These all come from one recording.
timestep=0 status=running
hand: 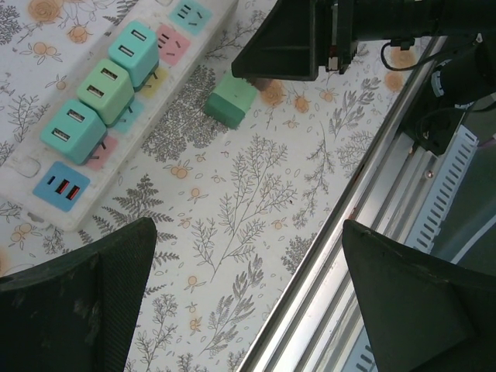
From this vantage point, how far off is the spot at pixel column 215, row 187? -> about 32.3 centimeters
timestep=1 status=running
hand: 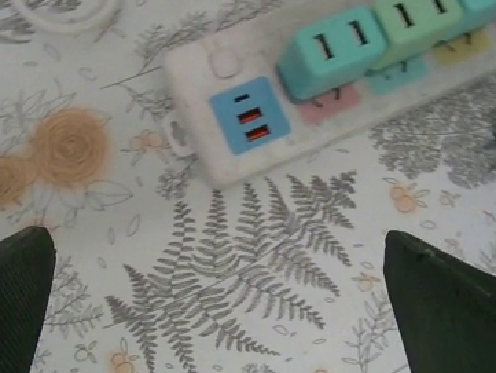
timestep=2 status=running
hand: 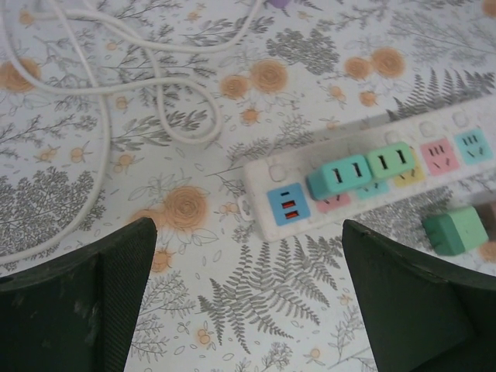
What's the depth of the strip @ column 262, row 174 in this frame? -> about 28.6 centimeters
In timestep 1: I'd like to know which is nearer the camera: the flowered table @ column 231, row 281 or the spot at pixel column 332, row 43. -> the spot at pixel column 332, row 43
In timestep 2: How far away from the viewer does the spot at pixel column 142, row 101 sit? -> about 31.9 centimeters
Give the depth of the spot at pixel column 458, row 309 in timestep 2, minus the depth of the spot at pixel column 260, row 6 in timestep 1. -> -25.7 centimeters
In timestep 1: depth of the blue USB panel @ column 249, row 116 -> about 28.4 centimeters
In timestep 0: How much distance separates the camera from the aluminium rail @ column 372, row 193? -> about 37.1 centimeters
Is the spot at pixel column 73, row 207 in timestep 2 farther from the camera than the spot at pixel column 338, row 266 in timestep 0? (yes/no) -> no
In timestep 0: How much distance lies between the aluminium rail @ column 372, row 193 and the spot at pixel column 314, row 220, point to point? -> about 8.6 centimeters
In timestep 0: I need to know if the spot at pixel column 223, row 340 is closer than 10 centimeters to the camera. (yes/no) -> no
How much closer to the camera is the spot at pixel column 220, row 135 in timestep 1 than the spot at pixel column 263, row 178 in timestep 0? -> 5.8 centimeters
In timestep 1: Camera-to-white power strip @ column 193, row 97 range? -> about 28.0 centimeters
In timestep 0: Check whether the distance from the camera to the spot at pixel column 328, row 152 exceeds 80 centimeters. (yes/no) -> no
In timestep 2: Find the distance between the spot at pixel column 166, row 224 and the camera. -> about 29.8 centimeters
